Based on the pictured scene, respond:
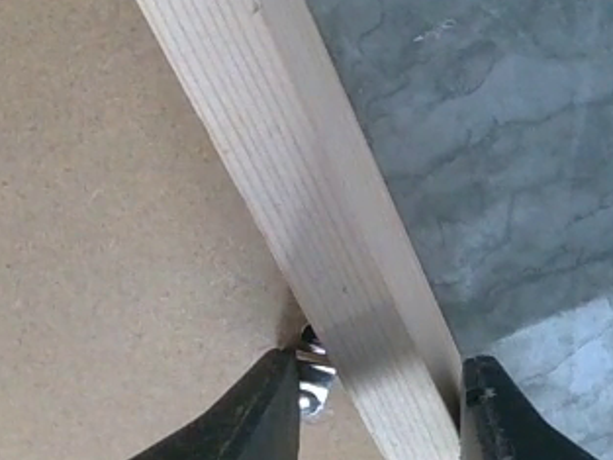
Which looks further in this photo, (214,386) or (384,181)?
(214,386)

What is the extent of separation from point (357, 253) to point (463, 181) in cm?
2.2

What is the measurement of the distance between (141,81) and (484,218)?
0.196 feet

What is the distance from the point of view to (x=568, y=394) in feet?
0.519

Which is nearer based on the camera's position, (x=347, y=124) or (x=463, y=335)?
(x=347, y=124)

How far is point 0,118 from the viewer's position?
0.147 metres

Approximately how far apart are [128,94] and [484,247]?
0.064 metres

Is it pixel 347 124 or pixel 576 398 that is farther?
pixel 576 398

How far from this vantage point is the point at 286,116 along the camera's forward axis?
0.127 m

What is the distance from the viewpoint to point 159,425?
177 mm

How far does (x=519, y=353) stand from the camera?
156 millimetres

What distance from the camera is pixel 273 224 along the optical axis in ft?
0.448

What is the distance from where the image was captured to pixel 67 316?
16.6 centimetres

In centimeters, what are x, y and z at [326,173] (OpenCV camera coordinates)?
(0.3, -0.9, 13.0)

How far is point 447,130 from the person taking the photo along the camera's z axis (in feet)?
0.447

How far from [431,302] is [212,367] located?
45 mm

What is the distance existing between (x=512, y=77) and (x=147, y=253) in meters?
0.071

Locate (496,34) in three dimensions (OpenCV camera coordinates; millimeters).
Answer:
(29, -30, 127)

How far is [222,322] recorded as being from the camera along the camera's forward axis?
0.160 m

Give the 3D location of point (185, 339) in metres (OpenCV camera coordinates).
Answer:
(-0.022, 0.021, 0.164)
